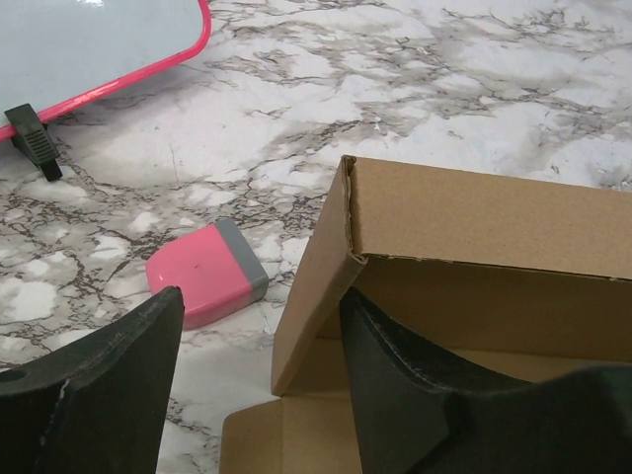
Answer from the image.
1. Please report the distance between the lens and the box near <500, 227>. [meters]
0.112 m
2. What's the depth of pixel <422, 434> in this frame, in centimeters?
6.7 cm
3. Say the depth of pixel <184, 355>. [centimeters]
20.0 cm
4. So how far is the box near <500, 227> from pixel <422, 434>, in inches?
2.5 in
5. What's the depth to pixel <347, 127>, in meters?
0.310 m
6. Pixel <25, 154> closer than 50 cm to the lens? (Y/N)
Y
